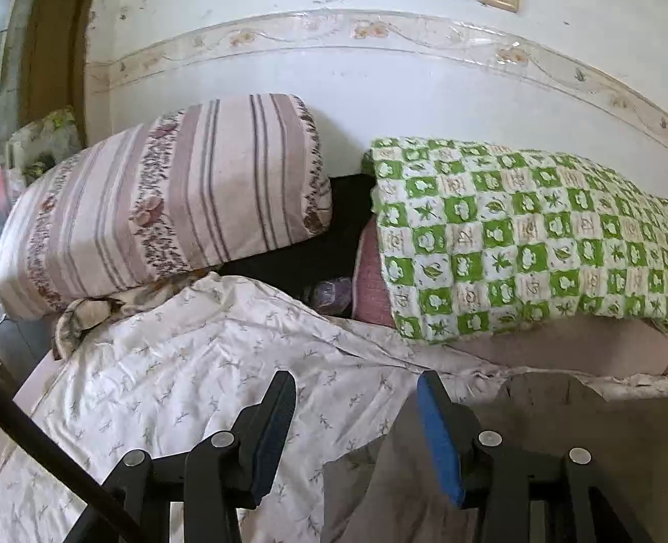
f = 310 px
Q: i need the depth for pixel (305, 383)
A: 40.9 centimeters
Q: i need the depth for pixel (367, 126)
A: 62.3 centimeters
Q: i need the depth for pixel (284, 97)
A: 53.0 centimeters
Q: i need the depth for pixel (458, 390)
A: 39.0 centimeters
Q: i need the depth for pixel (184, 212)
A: 41.0 centimeters
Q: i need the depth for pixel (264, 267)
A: 52.6 centimeters
